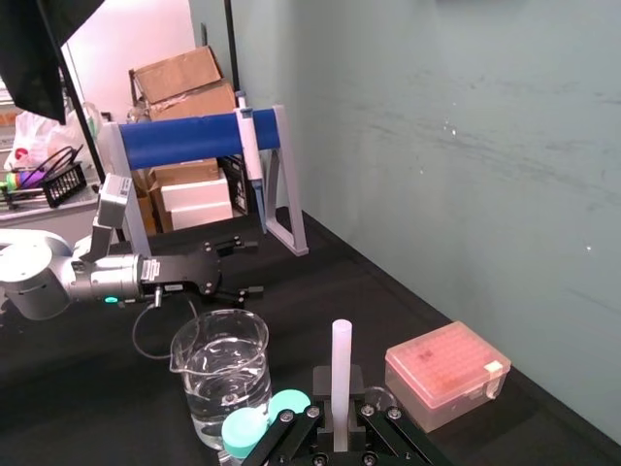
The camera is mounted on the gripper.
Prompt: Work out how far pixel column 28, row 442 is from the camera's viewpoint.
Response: About 40.8 centimetres.

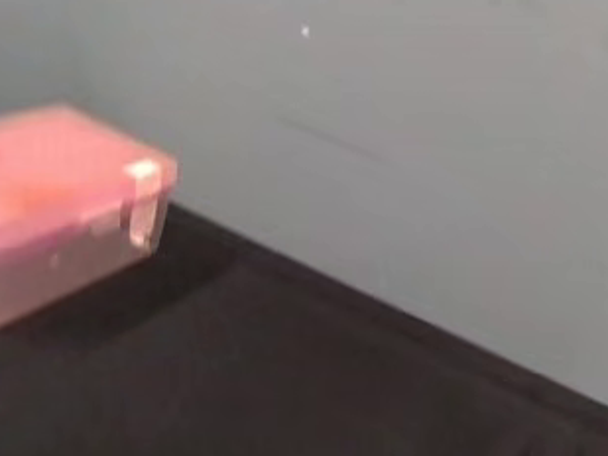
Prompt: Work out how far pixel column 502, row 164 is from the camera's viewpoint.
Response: About 66.6 centimetres.

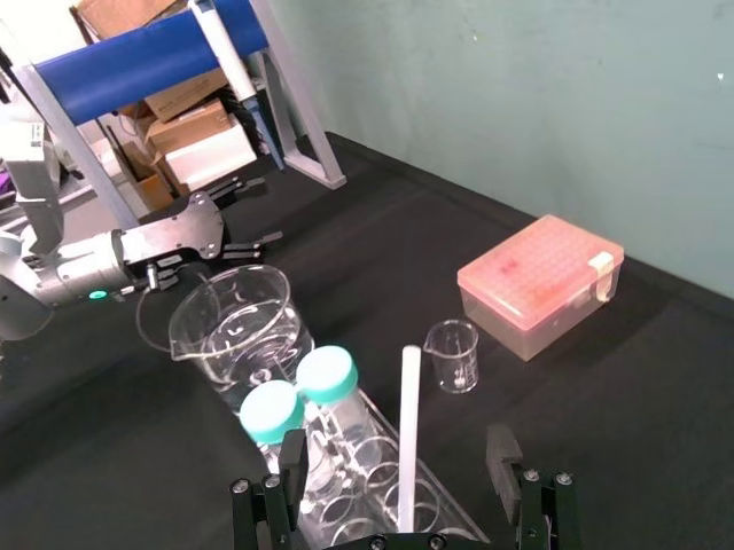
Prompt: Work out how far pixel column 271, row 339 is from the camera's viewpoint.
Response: About 32.2 centimetres.

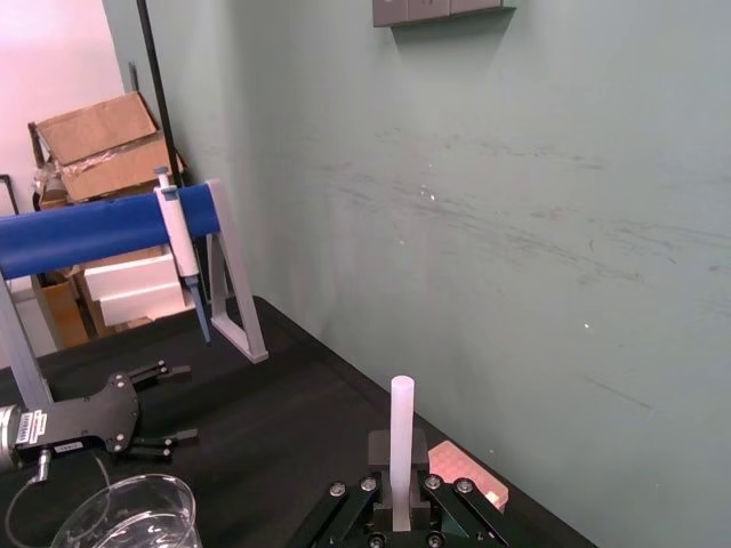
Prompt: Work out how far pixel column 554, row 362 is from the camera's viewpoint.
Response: About 72.5 centimetres.

